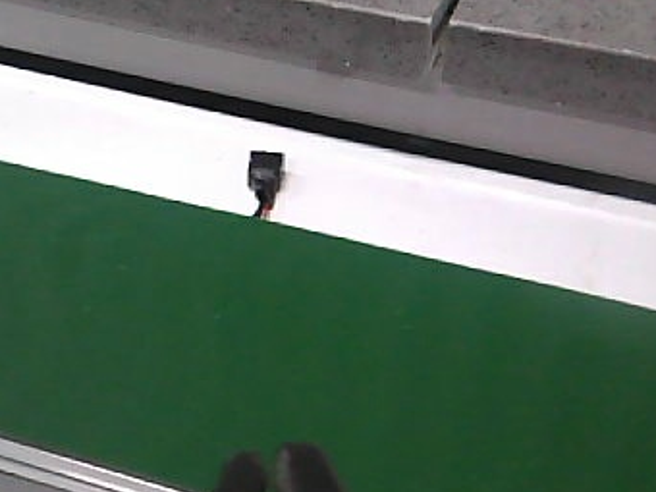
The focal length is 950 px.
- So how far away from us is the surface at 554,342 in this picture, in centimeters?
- It's about 38.7 centimeters away.
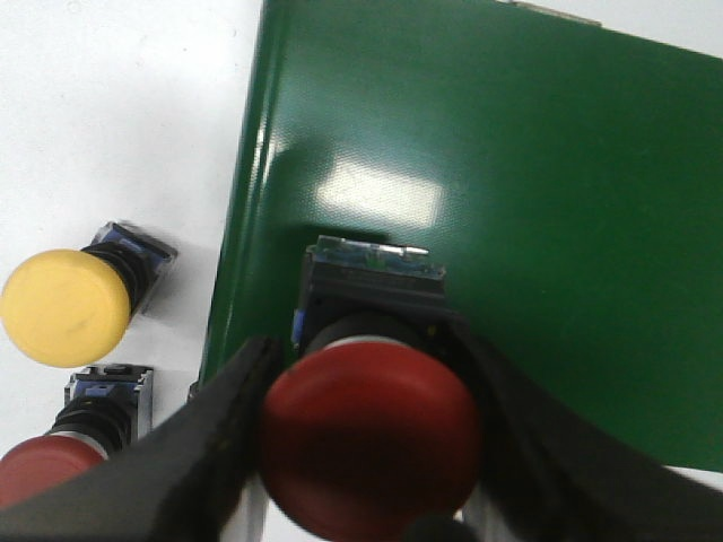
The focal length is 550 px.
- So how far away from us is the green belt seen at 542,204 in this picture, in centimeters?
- It's about 19.5 centimeters away.
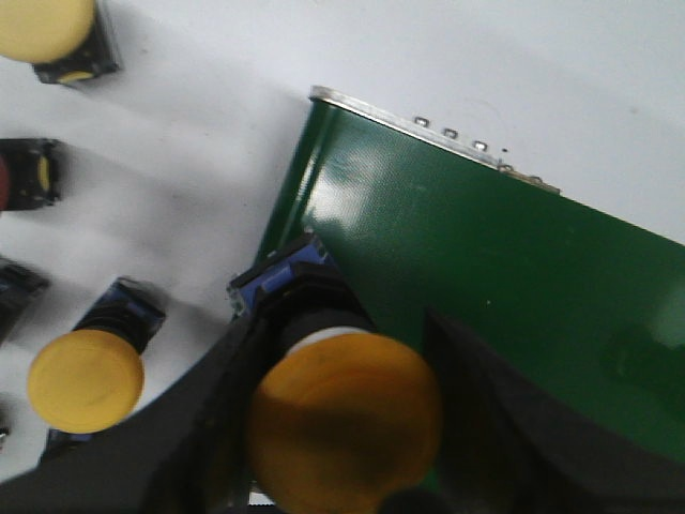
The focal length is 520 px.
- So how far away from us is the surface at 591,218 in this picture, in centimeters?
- It's about 23.0 centimeters away.
